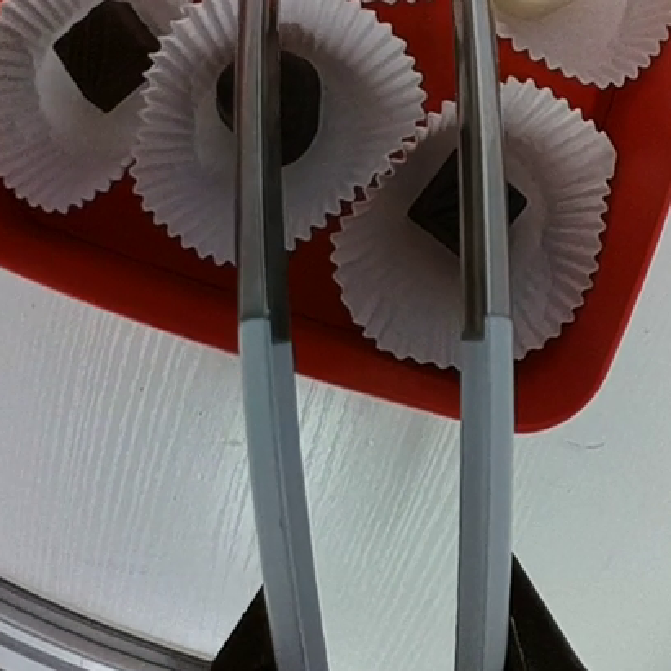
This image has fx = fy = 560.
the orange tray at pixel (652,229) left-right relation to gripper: Right.
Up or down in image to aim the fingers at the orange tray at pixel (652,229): Up.
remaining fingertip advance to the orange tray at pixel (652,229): 52 millimeters.
